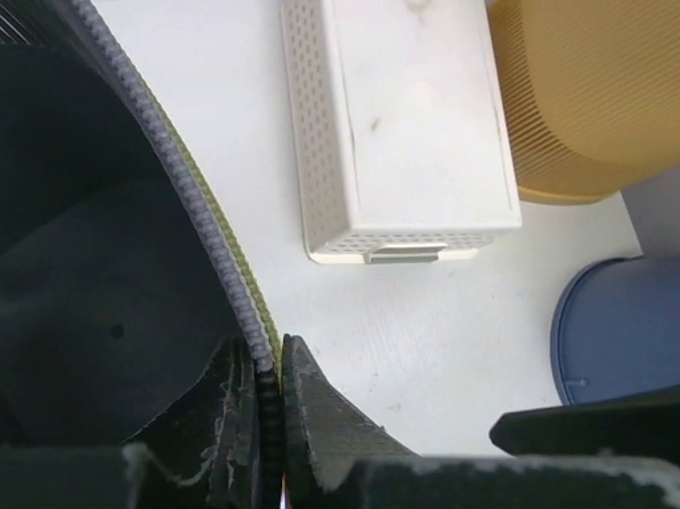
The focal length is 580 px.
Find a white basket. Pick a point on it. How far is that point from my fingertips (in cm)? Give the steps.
Where the fingertips would meet: at (272, 361), depth ≈ 14.9 cm
White basket: at (403, 154), depth ≈ 53.5 cm
Forward = object depth - fingertip depth = 53.5 - 14.9 = 38.6 cm
Right of the fingertips ≈ 11.7 cm
Down from the fingertips ≈ -14.3 cm
Straight-line distance = √(forward² + right² + down²) = √(38.6² + 11.7² + (-14.3)²) = 42.8 cm
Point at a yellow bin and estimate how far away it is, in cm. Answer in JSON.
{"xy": [662, 44], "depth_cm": 46.3}
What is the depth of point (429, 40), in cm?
56.9
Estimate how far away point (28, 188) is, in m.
0.231
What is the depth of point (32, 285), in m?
0.242
